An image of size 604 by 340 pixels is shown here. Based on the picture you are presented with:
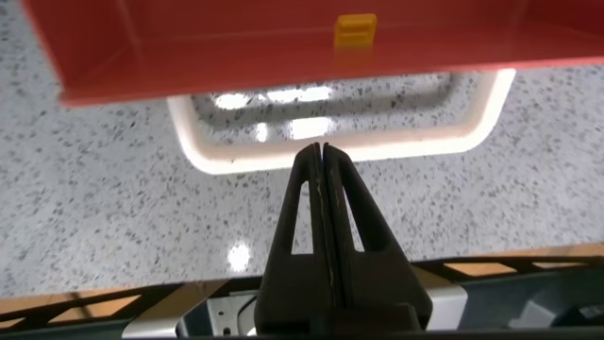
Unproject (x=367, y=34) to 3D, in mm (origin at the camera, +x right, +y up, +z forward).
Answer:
(27, 50, 113)

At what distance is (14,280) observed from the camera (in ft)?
0.688

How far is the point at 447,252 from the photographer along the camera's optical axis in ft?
0.822

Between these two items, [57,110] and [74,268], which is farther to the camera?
[74,268]

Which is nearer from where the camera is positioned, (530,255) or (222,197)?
(222,197)

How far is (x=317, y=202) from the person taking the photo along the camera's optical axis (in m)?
0.092

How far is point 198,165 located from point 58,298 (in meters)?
0.306

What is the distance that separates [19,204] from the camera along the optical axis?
0.178 metres

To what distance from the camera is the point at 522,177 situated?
215mm

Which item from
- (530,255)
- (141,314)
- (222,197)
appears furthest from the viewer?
(530,255)

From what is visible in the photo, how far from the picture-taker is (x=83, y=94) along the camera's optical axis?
8.7cm

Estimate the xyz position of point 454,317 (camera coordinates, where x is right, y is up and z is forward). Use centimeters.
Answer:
(18.0, -17.0, 34.5)

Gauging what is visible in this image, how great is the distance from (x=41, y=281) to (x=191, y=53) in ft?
0.684

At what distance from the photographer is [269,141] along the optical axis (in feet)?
0.576

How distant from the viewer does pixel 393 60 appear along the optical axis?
9.9cm

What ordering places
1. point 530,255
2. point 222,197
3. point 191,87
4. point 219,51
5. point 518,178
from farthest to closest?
point 530,255, point 518,178, point 222,197, point 219,51, point 191,87

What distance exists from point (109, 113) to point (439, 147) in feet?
0.552

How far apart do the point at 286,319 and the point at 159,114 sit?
0.133 meters

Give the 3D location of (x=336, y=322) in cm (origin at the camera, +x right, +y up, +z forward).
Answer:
(0.8, -2.9, 5.8)

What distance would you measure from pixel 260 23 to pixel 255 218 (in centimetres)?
12.1

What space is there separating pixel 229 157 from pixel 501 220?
0.718ft

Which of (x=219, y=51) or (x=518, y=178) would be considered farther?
(x=518, y=178)

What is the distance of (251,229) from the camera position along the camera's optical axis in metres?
0.211
